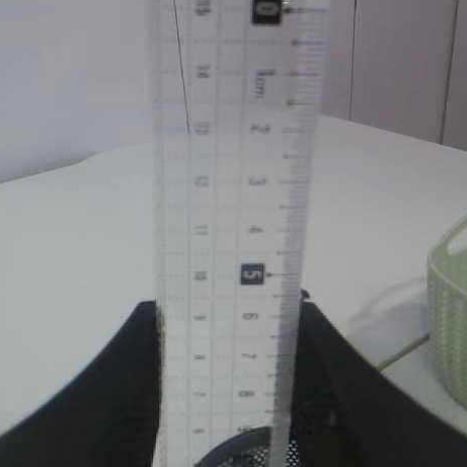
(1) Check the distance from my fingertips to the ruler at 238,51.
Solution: 67 millimeters.
